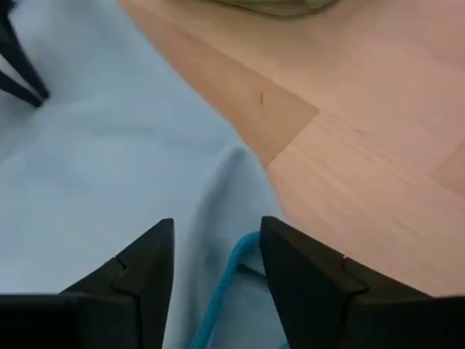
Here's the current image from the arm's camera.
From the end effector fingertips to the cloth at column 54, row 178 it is 0.127 metres.
